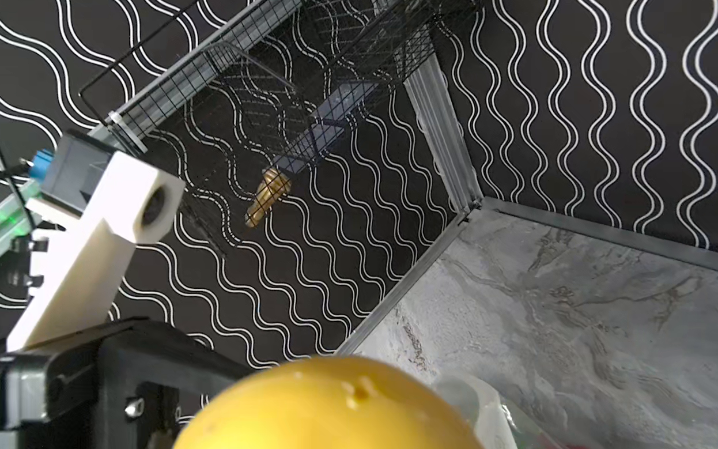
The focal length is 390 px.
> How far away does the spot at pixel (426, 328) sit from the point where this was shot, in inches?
approx. 20.6in
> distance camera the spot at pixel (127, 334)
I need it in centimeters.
approx. 15.0cm
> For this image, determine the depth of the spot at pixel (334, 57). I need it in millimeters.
approx. 507mm
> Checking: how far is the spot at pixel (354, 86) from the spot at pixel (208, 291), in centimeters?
approx. 29.0cm
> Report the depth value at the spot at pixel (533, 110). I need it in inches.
approx. 20.5in
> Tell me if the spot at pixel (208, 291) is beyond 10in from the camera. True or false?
true
